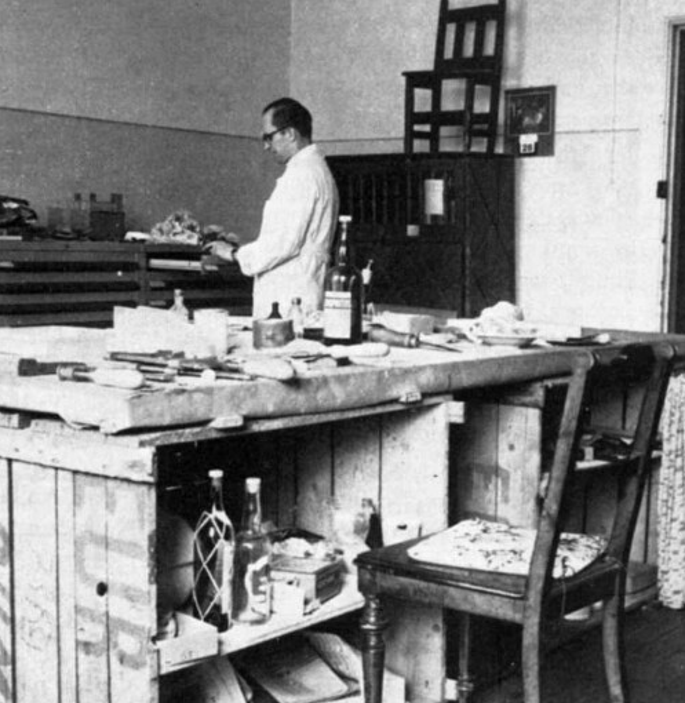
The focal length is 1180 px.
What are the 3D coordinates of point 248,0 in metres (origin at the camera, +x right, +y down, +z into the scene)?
(-0.60, -2.23, 7.46)

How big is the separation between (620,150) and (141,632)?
480cm

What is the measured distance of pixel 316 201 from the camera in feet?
15.2

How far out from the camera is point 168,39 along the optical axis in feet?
22.8

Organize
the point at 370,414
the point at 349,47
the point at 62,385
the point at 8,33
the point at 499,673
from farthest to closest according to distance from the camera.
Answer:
the point at 349,47 > the point at 8,33 > the point at 499,673 > the point at 370,414 > the point at 62,385

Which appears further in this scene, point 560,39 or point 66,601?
point 560,39

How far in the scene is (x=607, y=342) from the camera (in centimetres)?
373

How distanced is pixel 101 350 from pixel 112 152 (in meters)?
4.04

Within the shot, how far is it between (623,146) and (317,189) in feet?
7.98

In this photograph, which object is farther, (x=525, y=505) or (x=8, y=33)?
(x=8, y=33)

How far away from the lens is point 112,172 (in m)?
6.65

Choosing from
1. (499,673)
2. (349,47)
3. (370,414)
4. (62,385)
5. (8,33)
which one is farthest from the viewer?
(349,47)

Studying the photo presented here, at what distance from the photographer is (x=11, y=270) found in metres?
5.28

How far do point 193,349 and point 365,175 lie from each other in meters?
4.02

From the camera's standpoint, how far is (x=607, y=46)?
6392mm

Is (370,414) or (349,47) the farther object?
(349,47)

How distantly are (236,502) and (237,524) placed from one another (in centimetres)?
7

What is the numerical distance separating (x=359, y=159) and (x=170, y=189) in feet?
3.89

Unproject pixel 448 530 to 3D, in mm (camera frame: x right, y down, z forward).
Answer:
(250, 419, 2770)

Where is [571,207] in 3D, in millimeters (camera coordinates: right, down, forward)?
(1287, -810, 6600)

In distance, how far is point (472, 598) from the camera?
248cm

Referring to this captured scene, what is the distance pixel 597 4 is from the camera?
21.0 ft

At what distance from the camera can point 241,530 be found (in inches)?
110
